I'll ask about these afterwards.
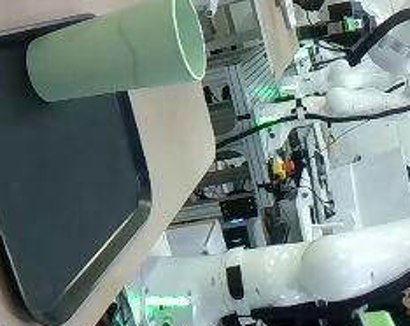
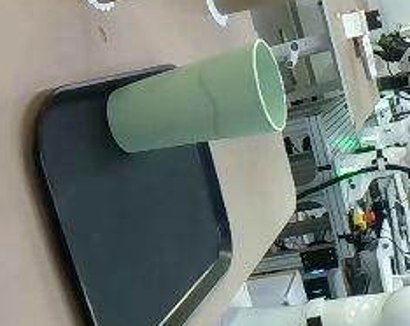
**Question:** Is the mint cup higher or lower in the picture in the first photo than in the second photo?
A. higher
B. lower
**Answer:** A. higher

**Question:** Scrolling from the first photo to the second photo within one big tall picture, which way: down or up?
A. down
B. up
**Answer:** B. up

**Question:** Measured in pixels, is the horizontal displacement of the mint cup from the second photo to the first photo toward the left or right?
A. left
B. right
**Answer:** A. left

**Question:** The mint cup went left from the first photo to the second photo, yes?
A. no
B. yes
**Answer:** A. no

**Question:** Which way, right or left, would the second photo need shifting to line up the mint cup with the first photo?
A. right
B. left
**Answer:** B. left

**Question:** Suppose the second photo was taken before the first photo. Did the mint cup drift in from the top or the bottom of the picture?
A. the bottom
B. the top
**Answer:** A. the bottom

